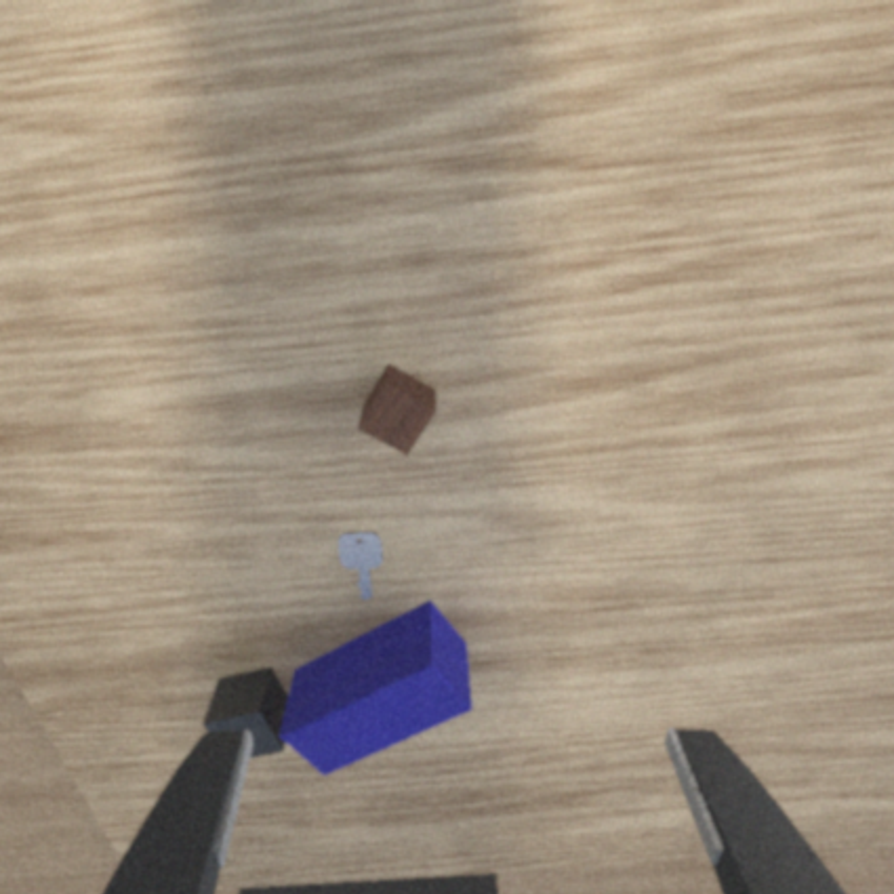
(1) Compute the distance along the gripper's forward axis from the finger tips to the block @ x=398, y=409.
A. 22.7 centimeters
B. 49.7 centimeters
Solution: A
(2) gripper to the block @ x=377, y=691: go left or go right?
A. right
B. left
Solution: B
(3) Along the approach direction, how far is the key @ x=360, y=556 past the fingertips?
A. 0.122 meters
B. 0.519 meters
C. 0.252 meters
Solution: C
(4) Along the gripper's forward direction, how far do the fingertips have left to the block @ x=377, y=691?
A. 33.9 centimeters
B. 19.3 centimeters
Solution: B
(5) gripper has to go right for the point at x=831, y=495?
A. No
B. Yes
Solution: B
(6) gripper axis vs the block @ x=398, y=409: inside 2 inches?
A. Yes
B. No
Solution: A
